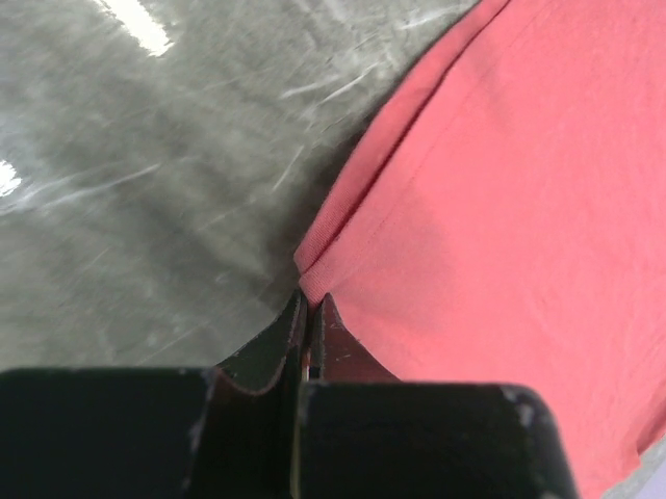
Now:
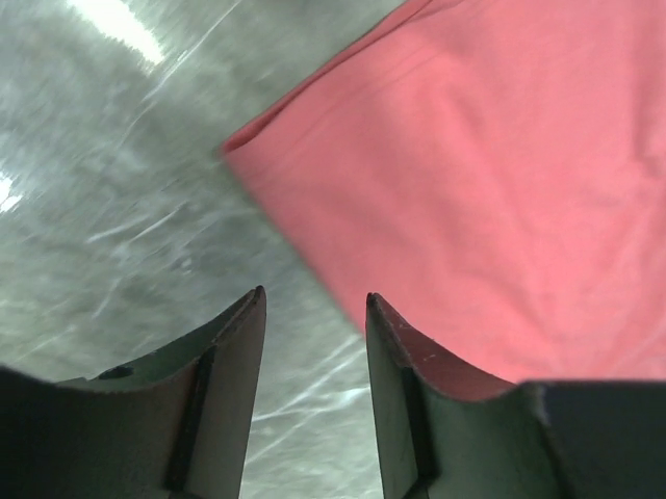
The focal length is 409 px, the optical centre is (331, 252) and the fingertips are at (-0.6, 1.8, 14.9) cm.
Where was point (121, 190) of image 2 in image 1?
[320, 41]
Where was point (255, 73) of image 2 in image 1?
out of view
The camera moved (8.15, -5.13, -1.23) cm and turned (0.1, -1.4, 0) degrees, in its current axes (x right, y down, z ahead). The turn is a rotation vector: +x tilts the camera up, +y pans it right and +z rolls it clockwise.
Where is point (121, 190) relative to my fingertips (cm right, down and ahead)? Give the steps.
Match in image 1: (320, 41)
Lens distortion: small
Corrected for the turn = (320, 41) rotated by (-0.1, 1.4, 0) degrees = (330, 42)
Parallax in x = 330 − 121 = 209 px
Pixels from centre = 330 − 331 = -1 px
Depth = (focal length × move right − pixels from centre × move ahead) ÷ parallax = (409 × 8.15 − (-1) × (-1.23)) ÷ 209 = (3333.35 − 1.23) ÷ 209 = 3332.12 ÷ 209 = 15.9 cm
Right of the camera = (x − centre x) × depth ÷ focal length = (121 − 331) × 15.9 ÷ 409 = -8.2 cm
Down from the camera = (y − centre y) × depth ÷ focal length = (190 − 252) × 15.9 ÷ 409 = -2.4 cm
From the fingertips = (right, down, depth) − fingertips = (-8.2, -2.4, 15.9) − (-0.6, 1.8, 14.9) = (-7.6, -4.2, 1.0) cm
Between the fingers? no
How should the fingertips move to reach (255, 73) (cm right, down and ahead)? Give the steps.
Match in image 1: out of view, so can't triangulate
Estimated depth ≈ 16.5 cm
Right of the camera = (x − centre x) × depth ÷ focal length = (255 − 331) × 16.5 ÷ 409 = -3.1 cm
Down from the camera = (y − centre y) × depth ÷ focal length = (73 − 252) × 16.5 ÷ 409 = -7.2 cm
From the fingertips = (right, down, depth) − fingertips = (-3.1, -7.2, 16.5) − (-0.6, 1.8, 14.9) = (-2.5, -9.0, 1.6) cm
Between the fingers? no
